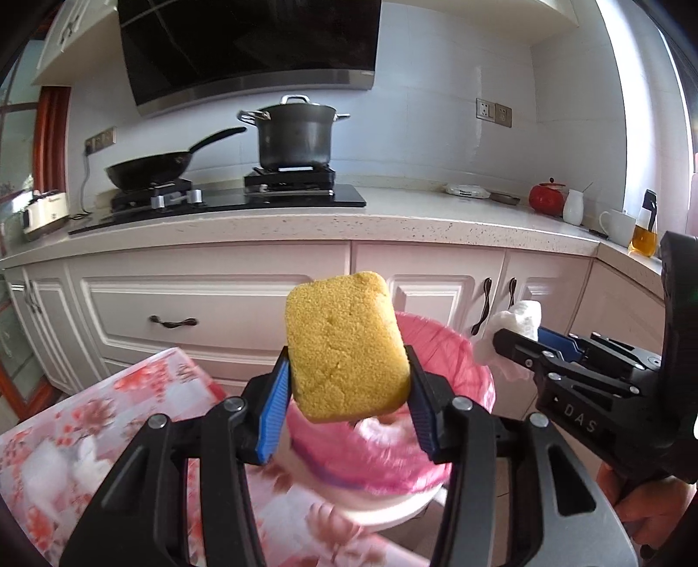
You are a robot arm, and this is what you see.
Operator: Find the depth of the spot at (353, 264). Use cm.
Robot: About 44 centimetres.
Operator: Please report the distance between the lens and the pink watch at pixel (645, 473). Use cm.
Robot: No pink watch in view, so I can't say.
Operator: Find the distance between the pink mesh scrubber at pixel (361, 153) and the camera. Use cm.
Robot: This image doesn't seem to have a pink mesh scrubber in it.
